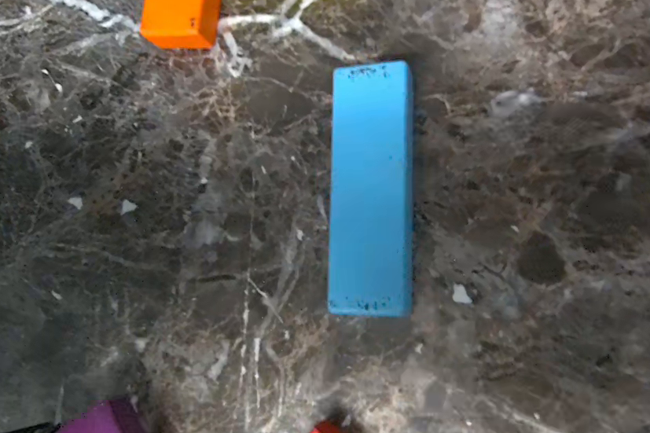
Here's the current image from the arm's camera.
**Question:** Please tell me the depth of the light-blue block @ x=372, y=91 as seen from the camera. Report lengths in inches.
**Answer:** 7.7 in.

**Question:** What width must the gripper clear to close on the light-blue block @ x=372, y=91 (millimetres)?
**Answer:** 30 mm.

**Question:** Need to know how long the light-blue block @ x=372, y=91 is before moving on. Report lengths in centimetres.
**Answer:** 8.6 cm.

